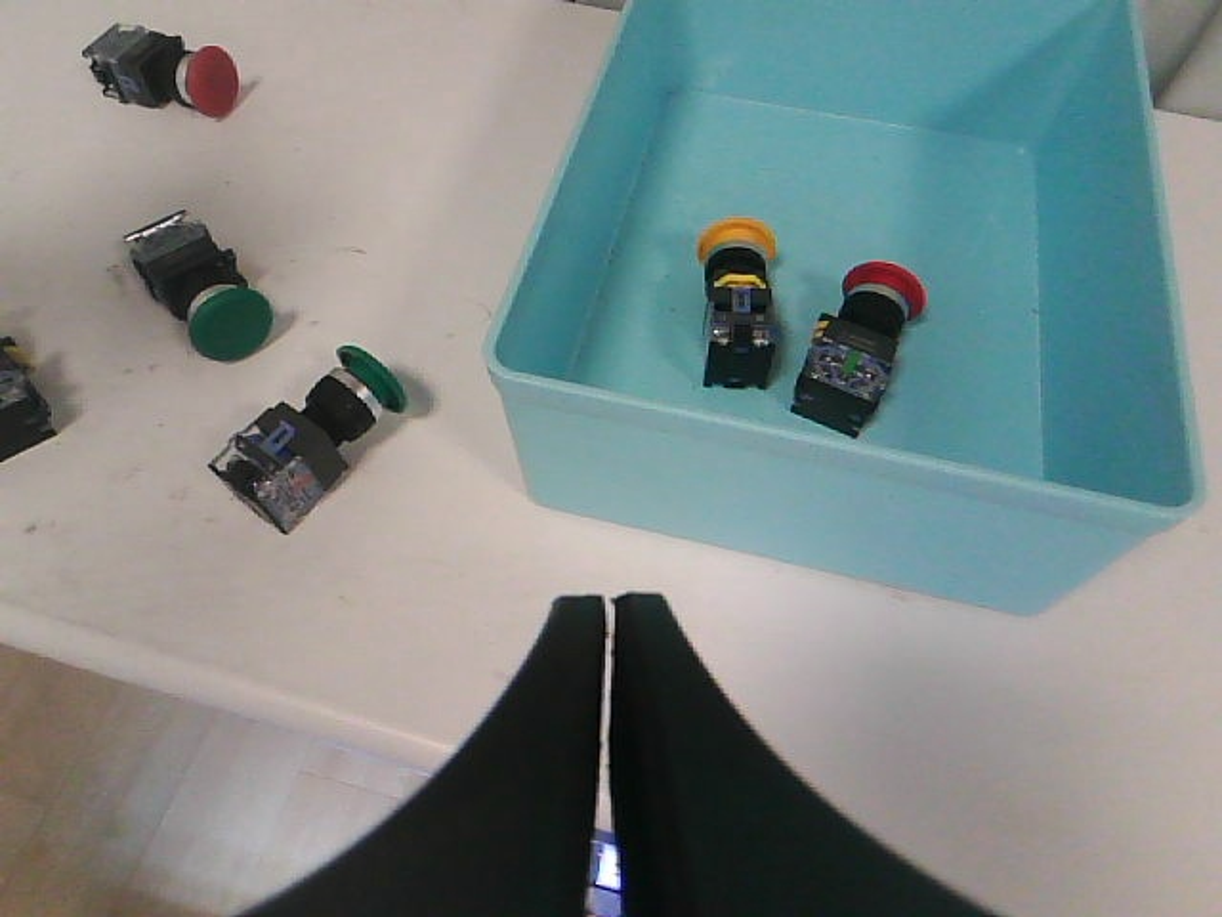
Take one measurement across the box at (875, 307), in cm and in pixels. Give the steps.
Real size ≈ 24.2 cm
Opposite edges: (503, 307), (1177, 307)
Apparent size = 1177 − 503 = 674 px
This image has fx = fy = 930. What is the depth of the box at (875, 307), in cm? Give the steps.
Depth = focal length × real size ÷ apparent size = 930 × 24.2 ÷ 674 = 33.4 cm
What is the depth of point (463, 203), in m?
0.501
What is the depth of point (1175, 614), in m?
0.383
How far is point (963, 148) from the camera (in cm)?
53.0
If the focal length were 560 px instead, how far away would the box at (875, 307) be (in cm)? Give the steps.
Depth = focal length × real size ÷ apparent size = 560 × 24.2 ÷ 674 = 20.1 cm
